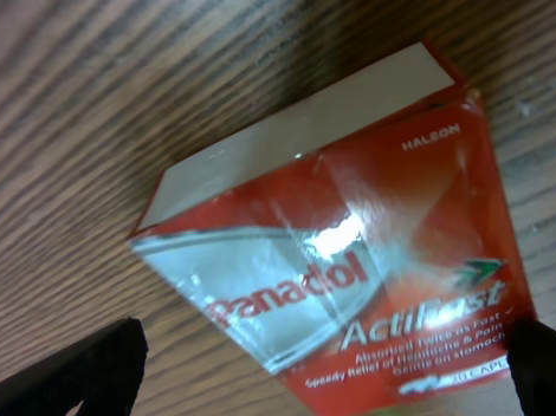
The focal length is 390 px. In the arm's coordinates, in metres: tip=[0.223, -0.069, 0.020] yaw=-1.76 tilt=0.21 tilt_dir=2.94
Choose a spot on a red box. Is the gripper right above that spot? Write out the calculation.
Red box: at (337, 262)
Spot straight below the gripper: (321, 342)
Error right in the image ≈ 0.004 m
Error up in the image ≈ 0.028 m
Image right, in the arm's axes = (cos(yaw), sin(yaw)) = (cos(-1.76), sin(-1.76)) = (-0.188, -0.982)
Image up, in the arm's axes = (-sin(yaw), cos(yaw)) = (0.982, -0.188)
Move = error right × image right + error up × image up = 0.004 × (-0.188, -0.982) + 0.028 × (0.982, -0.188) = (0.027, -0.009) m
Goal = tip + move = (0.223, -0.069) + (0.027, -0.009) = (0.250, -0.078) m
Distance to move = √(0.027² + (-0.009)²) = 0.028 m
Lined up (within 0.02 m)? 0.028 ≥ 0.02, so no
